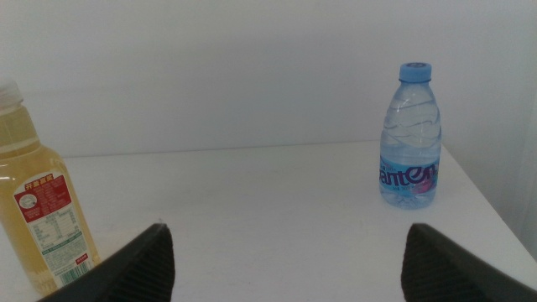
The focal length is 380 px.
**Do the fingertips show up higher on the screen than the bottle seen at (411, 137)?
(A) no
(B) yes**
(A) no

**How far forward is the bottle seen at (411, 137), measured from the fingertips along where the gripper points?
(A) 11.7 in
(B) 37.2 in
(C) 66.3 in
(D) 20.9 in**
(A) 11.7 in

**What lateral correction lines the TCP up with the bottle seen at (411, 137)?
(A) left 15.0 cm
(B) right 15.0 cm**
(B) right 15.0 cm

